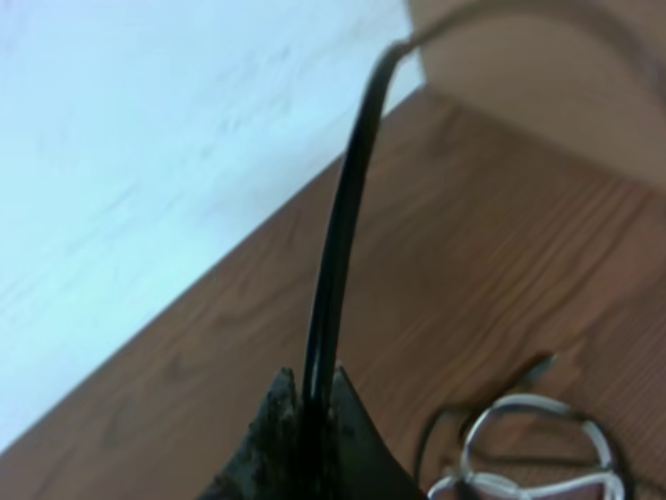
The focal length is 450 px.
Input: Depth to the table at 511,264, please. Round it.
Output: 0.43 m
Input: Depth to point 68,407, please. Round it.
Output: 0.50 m
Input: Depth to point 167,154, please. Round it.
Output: 0.43 m
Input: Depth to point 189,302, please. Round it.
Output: 0.53 m
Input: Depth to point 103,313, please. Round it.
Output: 0.48 m
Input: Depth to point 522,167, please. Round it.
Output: 0.49 m
